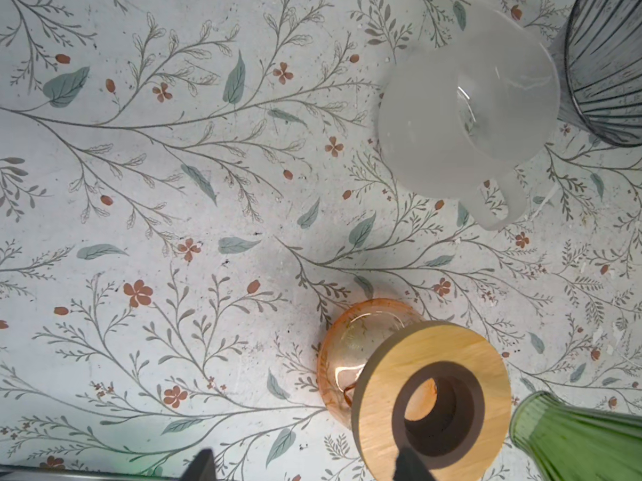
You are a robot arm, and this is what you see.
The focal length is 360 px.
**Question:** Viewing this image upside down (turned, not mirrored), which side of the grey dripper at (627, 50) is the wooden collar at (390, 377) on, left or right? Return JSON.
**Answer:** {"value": "right"}

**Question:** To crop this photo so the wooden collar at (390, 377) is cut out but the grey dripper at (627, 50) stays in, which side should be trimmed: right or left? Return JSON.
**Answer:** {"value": "left"}

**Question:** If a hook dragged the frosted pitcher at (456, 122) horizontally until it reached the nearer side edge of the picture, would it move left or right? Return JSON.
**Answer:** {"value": "right"}

